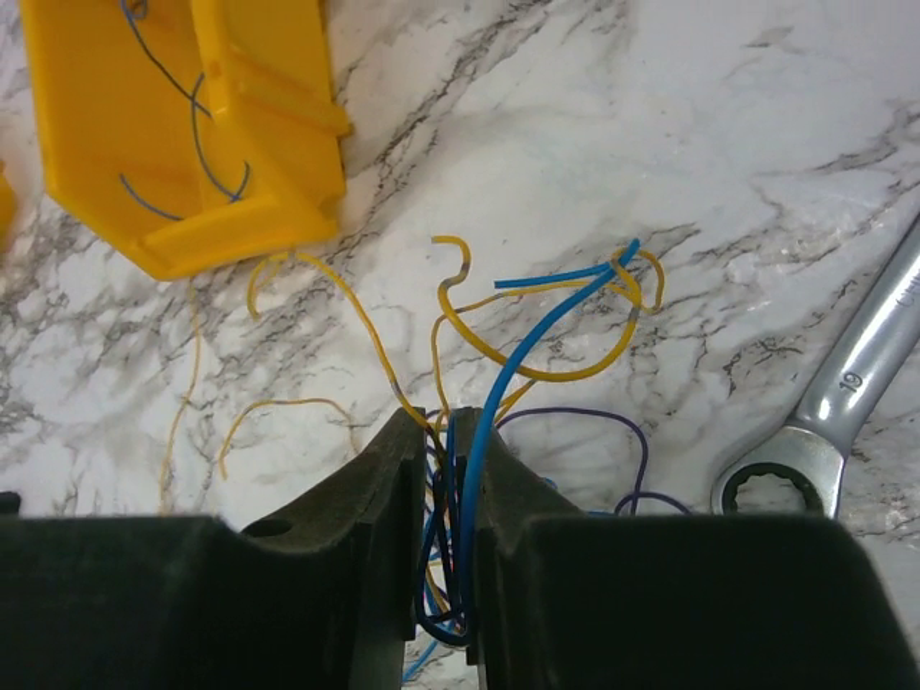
If someone dragged the yellow bin at x=122, y=151 to the silver wrench at x=807, y=453, would that drag bring the object closer to the camera or farther from it?
closer

To bring the yellow bin at x=122, y=151 to the silver wrench at x=807, y=453, is the motion to the right or to the left in the image?
right

The silver wrench at x=807, y=453 doesn't move. Which direction in the frame, up or down, does the yellow bin at x=122, y=151 have to travel to reach it?
down

